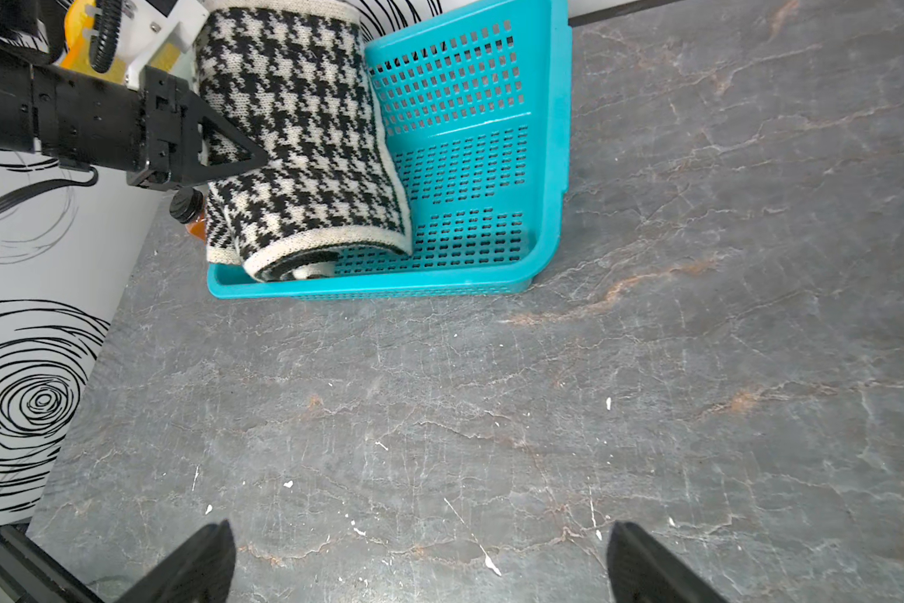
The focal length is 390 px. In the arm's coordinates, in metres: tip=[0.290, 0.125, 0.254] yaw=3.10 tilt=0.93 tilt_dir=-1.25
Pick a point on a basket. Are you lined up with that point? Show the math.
Basket: pixel (473, 73)
Where the gripper would land, going straight down: (563, 508)
Gap right in the image ≈ -0.033 m
Gap up in the image ≈ 0.383 m
Image right, in the arm's axes = (cos(yaw), sin(yaw)) = (cos(3.10), sin(3.10)) = (-0.999, 0.042)
Image up, in the arm's axes = (-sin(yaw), cos(yaw)) = (-0.042, -0.999)
Move = gap right × image right + gap up × image up = -0.033 × (-0.999, 0.042) + 0.383 × (-0.042, -0.999) = (0.017, -0.384) m
New position = tip + move = (0.290, 0.125) + (0.017, -0.384) = (0.307, -0.259) m
Distance to move = √(0.017² + (-0.384)²) = 0.384 m
Lined up (within 0.02 m)? 0.384 ≥ 0.02, so no
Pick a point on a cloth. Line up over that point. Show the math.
Cloth: pixel (282, 78)
Where the gripper would land, going straight down: (563, 508)
Gap right in the image ≈ -0.185 m
Gap up in the image ≈ 0.341 m
Image right, in the arm's axes = (cos(yaw), sin(yaw)) = (cos(3.10), sin(3.10)) = (-0.999, 0.042)
Image up, in the arm's axes = (-sin(yaw), cos(yaw)) = (-0.042, -0.999)
Move = gap right × image right + gap up × image up = -0.185 × (-0.999, 0.042) + 0.341 × (-0.042, -0.999) = (0.170, -0.348) m
New position = tip + move = (0.290, 0.125) + (0.170, -0.348) = (0.460, -0.223) m
Distance to move = √(0.170² + (-0.348)²) = 0.387 m
Lined up before the move (within 0.02 m)? 0.387 ≥ 0.02, so no
